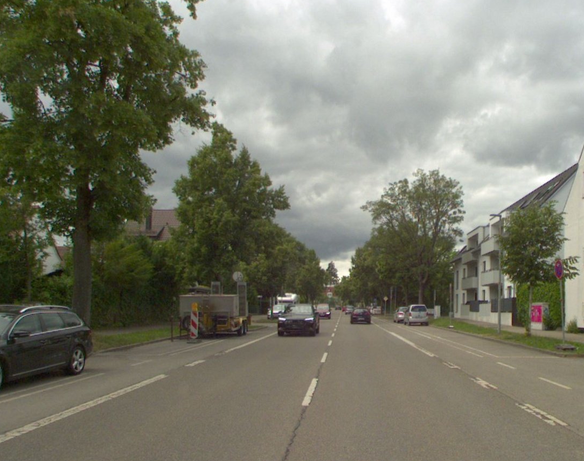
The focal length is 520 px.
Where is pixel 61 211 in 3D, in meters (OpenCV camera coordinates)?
(-7.82, -0.51, 19.21)

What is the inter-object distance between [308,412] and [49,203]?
1935 centimetres

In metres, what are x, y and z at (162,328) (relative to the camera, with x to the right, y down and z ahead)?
(-6.82, 5.31, 28.53)

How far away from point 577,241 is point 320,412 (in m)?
25.0

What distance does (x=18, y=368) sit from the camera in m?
9.81

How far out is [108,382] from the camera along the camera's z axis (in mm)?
10621

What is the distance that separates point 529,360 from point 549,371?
8.46 ft

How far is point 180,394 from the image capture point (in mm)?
8923

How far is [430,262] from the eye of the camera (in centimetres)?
5236

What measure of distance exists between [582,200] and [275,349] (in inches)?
711

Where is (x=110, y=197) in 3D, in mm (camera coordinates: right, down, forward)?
(-6059, -985, 18808)

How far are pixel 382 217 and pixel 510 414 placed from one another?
157 feet

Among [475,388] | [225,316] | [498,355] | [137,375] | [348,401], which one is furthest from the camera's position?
[225,316]

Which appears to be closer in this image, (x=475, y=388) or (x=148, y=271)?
(x=475, y=388)

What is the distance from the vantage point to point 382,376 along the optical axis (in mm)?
11073

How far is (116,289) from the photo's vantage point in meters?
27.7

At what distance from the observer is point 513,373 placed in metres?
11.2

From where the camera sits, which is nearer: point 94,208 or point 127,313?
point 94,208

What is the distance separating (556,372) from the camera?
11134mm

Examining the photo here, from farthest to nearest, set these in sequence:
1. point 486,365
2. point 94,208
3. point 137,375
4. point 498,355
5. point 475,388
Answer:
point 94,208 → point 498,355 → point 486,365 → point 137,375 → point 475,388

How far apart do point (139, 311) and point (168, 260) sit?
3.72 m

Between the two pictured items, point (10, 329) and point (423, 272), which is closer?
point (10, 329)

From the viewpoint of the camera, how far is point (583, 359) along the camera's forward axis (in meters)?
14.1
